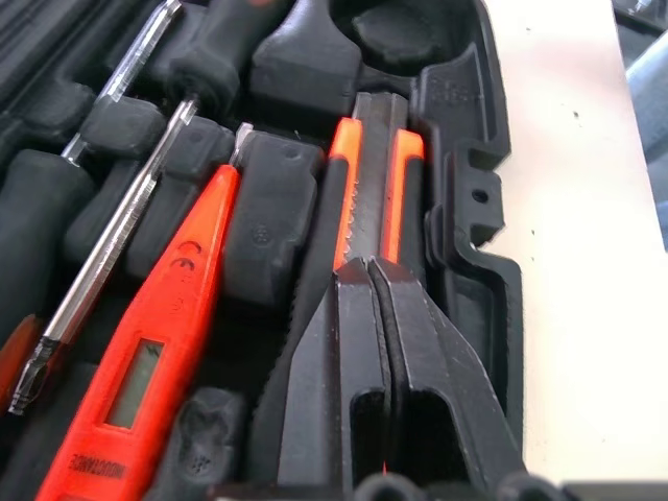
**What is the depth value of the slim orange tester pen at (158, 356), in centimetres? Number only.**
7.8

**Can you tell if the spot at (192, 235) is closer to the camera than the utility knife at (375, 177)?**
yes

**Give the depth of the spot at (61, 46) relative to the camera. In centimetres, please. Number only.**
11.3

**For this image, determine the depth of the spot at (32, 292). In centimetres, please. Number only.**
8.6

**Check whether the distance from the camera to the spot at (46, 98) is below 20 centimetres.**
yes

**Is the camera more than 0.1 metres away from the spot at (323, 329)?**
no

